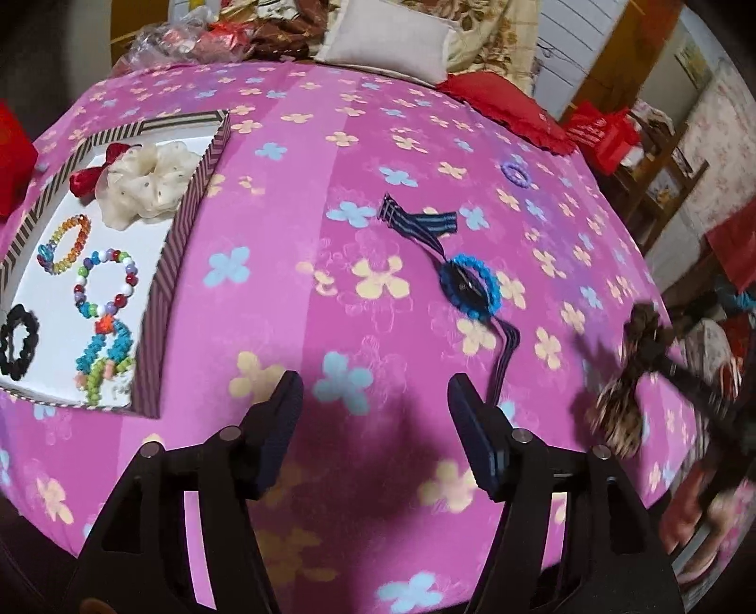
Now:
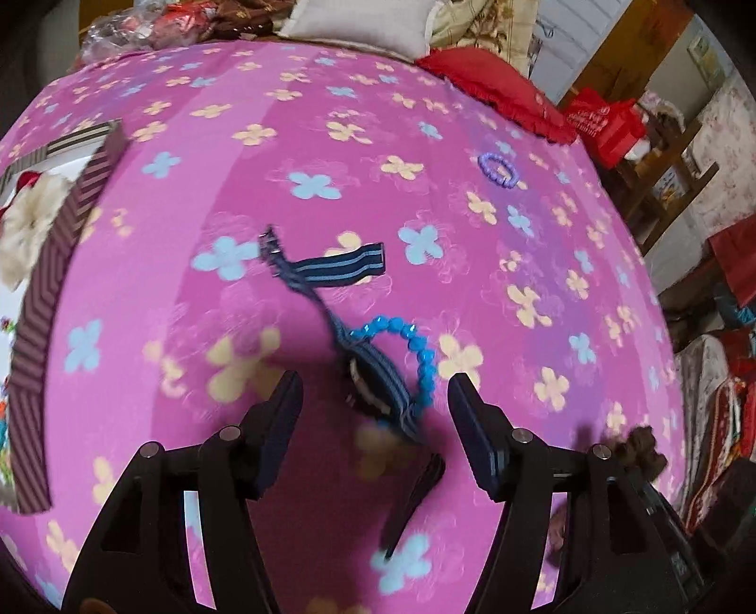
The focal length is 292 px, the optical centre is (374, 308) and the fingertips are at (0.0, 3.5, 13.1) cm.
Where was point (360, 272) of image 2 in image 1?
[444, 229]
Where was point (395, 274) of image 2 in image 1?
[463, 233]
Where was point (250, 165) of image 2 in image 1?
[348, 159]
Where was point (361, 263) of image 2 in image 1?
[444, 223]
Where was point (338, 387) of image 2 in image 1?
[443, 293]
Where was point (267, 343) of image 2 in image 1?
[393, 264]
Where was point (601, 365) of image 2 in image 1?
[607, 312]
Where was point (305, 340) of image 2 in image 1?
[418, 265]
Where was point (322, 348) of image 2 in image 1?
[430, 269]
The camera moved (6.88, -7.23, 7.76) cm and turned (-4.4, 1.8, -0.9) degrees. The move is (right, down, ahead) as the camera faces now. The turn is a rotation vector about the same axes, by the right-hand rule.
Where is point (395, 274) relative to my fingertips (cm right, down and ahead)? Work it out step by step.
Match in image 1: (463, 233)
Lens distortion: too large to triangulate
Depth by eye ≈ 19.9 cm
Right of the camera = (x - centre x) · depth / focal length = (395 - 374) · 19.9 / 292 = 1.4 cm
Down from the camera = (y - centre y) · depth / focal length = (274 - 308) · 19.9 / 292 = -2.3 cm
Offset = (right, down, depth) - fingertips = (1.4, -2.3, 19.9) - (0.0, 3.5, 13.1) = (1.4, -5.8, 6.8) cm
Between the fingers? no
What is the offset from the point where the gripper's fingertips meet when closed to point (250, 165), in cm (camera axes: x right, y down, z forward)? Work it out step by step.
Match in image 1: (348, 159)
Lens distortion: too large to triangulate
Depth by eye ≈ 20.7 cm
Right of the camera ≈ -10.3 cm
Down from the camera ≈ -12.1 cm
Offset = (right, down, depth) - fingertips = (-10.3, -12.1, 20.7) - (0.0, 3.5, 13.1) = (-10.3, -15.6, 7.6) cm
Between the fingers? no
